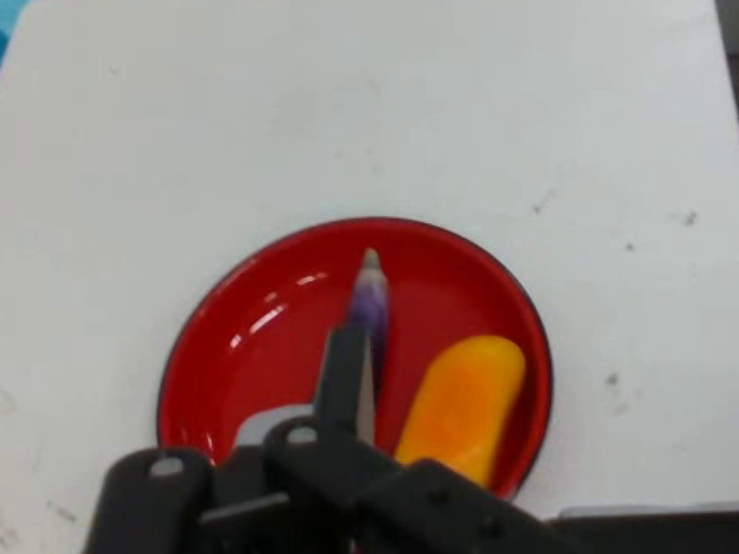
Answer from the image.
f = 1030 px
1. distance camera pixel [736, 184]
Use m. Format: JSON
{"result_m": 0.698}
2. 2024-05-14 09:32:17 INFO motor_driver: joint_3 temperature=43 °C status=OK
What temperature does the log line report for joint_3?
43 °C
3. Can you tell how far the mango at [463, 406] is from the camera? Use m. Format: JSON
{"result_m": 0.592}
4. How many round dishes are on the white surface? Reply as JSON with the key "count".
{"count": 1}
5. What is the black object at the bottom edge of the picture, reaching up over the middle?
A robot gripper
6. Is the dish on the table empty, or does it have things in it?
The dish has things in it.
